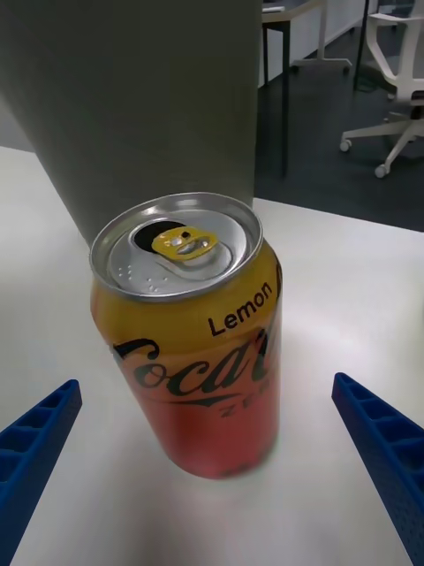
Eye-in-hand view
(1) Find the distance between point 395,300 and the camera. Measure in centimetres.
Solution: ~25.6 cm
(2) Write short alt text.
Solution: An opened lemon Coca-Cola Zero can stands on a white table between two gripper fingers.
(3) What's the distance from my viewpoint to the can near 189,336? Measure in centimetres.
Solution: ~10.5 cm
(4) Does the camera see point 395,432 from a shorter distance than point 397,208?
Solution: yep
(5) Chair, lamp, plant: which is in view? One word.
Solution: Chair
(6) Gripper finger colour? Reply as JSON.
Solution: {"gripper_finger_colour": "blue"}
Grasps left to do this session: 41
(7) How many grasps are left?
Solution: 41 grasps
